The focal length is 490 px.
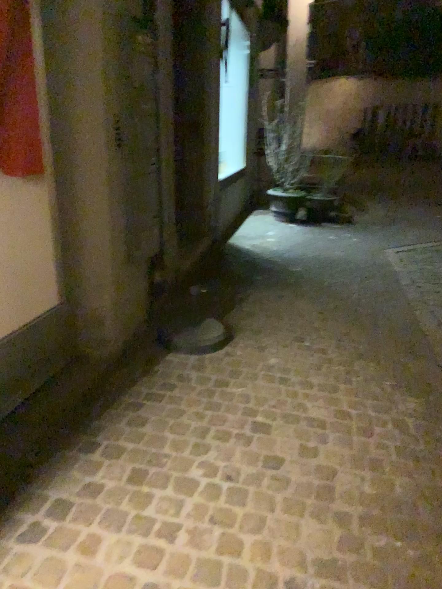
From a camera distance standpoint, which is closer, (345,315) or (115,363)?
(115,363)

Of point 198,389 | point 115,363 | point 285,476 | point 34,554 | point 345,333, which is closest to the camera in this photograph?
point 34,554

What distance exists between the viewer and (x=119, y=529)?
1.63 metres

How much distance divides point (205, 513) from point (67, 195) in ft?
5.43

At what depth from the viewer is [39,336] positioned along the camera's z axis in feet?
7.77

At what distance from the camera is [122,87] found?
2.48 m

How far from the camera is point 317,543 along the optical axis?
5.34 feet

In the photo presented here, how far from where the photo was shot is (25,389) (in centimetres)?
228

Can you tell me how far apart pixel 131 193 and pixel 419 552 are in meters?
2.13

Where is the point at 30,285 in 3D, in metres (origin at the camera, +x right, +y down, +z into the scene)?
(-1.08, -0.02, 2.76)

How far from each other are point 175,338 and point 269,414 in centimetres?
85

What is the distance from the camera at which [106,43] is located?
2258mm

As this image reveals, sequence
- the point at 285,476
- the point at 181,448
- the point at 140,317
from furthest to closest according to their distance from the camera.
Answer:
the point at 140,317 > the point at 181,448 > the point at 285,476

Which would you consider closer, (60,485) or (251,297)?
(60,485)

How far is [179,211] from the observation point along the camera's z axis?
189 inches

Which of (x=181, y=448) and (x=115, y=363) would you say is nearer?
(x=181, y=448)

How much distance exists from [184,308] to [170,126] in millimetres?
1270

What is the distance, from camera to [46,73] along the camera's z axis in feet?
7.64

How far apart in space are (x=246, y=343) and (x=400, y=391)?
94 centimetres

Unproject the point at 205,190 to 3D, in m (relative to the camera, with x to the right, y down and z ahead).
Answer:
(-0.15, -0.99, 4.93)

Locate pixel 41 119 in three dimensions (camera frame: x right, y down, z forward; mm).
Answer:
(-896, -845, 2439)

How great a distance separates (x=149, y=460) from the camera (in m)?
1.97

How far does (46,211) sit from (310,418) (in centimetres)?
174
